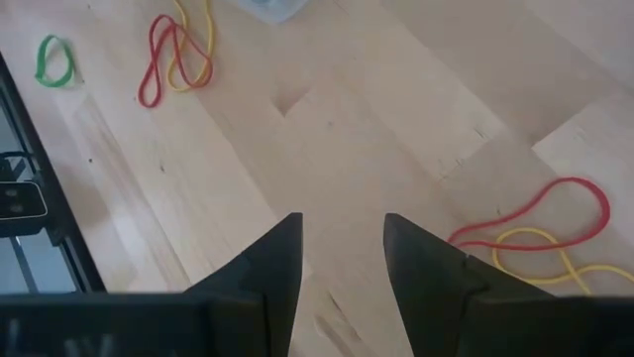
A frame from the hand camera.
In the pointing direction, the distance still to close between the jaws and the yellow strip at x=573, y=273 is 3.2 centimeters.
To point right at the yellow strip at x=573, y=273, I need to shift 11.3 centimeters right and 4.1 centimeters down.
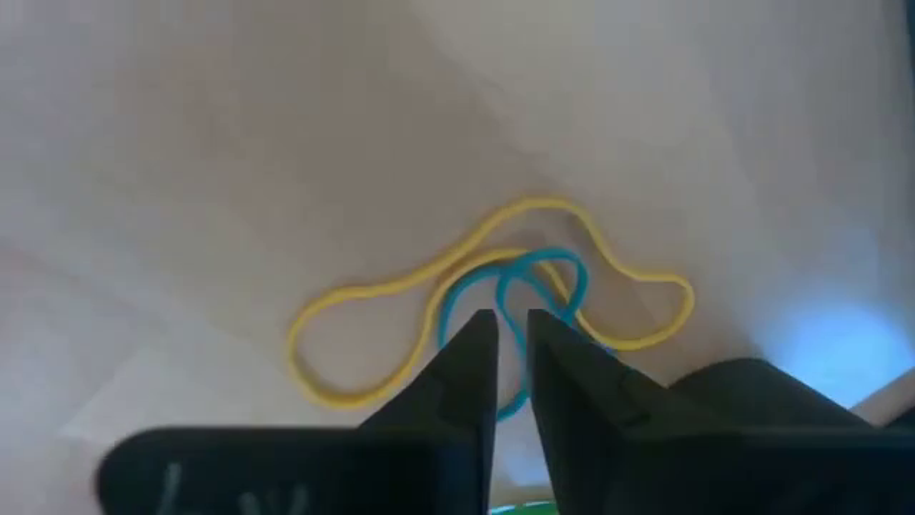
In the pointing direction, the distance still to close between the jaws and the yellow strip at x=332, y=398 is 2.1 centimeters.
To point right at the yellow strip at x=332, y=398, I need to shift 4.8 centimeters left and 3.4 centimeters down.
